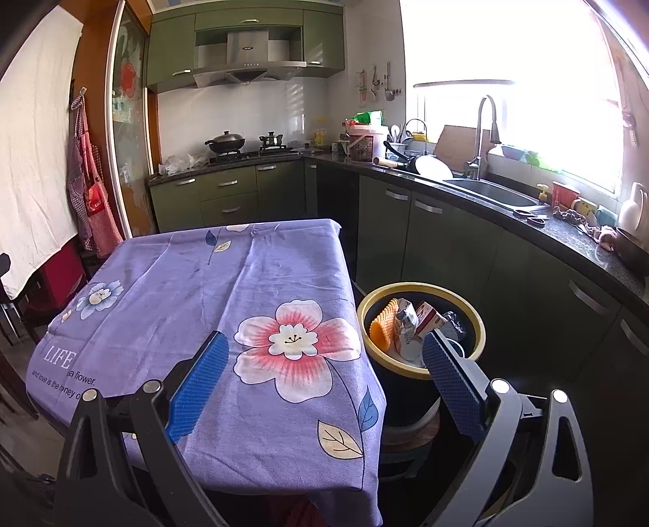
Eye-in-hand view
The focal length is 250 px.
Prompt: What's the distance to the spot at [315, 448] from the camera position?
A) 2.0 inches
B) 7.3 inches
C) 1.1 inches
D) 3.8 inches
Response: B

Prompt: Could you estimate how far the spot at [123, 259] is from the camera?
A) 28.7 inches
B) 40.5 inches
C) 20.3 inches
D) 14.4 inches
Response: C

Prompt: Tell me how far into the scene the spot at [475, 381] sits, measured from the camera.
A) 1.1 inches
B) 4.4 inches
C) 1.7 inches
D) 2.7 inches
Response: D

